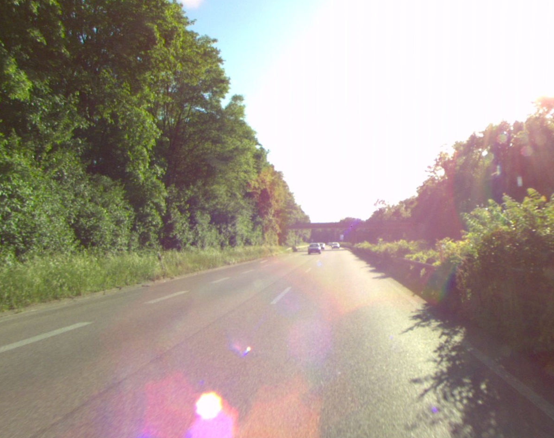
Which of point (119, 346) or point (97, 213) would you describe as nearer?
point (119, 346)

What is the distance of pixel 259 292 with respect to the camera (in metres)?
15.0

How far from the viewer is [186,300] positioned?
13472 mm

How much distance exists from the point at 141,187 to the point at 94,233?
7.42 meters

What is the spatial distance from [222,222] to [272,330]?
37.1 meters

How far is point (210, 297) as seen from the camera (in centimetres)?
1438

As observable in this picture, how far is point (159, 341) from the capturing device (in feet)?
25.9

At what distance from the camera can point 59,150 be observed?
20944 mm

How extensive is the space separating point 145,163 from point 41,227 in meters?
11.4

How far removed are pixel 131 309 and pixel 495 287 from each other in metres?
9.73

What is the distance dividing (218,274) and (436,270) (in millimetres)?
15063

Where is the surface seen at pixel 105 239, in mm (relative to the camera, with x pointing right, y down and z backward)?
(-8001, 1073, -21736)

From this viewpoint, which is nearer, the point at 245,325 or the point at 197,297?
the point at 245,325

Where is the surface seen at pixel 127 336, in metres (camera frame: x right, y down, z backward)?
(-2.81, 2.28, -8.56)

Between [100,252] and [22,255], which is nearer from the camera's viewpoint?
[22,255]

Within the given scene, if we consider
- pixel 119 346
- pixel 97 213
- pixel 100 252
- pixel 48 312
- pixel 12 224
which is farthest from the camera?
pixel 97 213

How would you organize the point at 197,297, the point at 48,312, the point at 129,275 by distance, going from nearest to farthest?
1. the point at 48,312
2. the point at 197,297
3. the point at 129,275

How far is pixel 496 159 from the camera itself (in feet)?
146

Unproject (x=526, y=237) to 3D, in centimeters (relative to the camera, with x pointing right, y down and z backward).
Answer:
(332, 24, -521)

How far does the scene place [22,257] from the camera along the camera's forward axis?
51.6 feet

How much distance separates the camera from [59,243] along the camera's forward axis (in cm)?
1849

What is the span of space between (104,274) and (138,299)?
2952 millimetres

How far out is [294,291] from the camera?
1446cm
